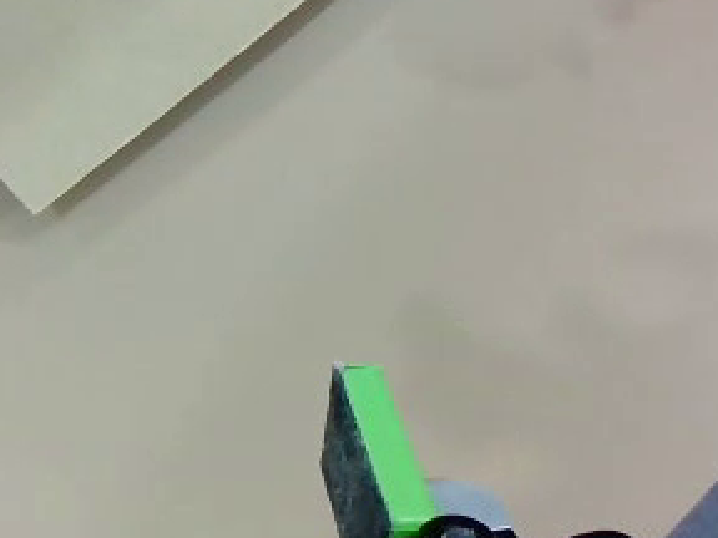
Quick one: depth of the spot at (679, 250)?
18.5 in
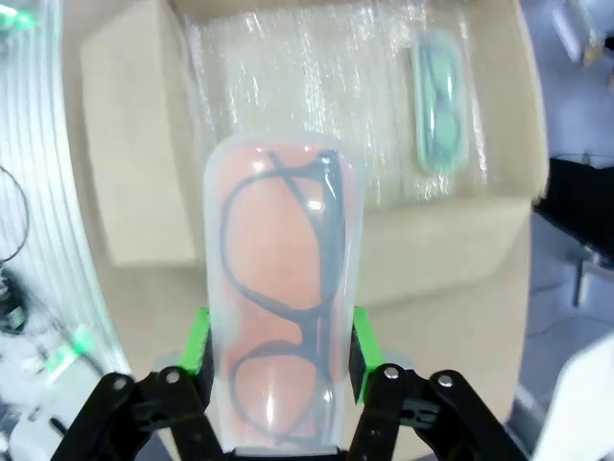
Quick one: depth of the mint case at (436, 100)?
13.8 in
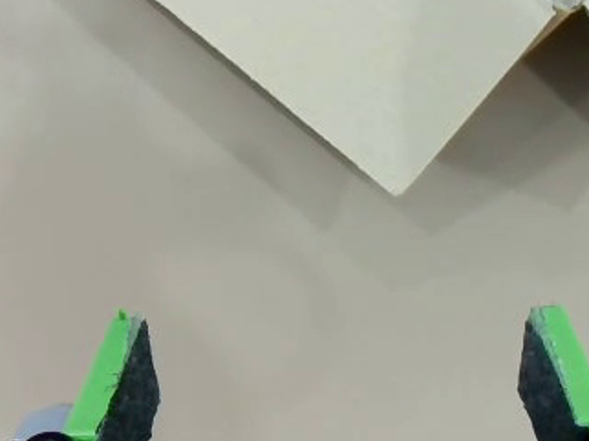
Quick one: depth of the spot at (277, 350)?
15.1 in
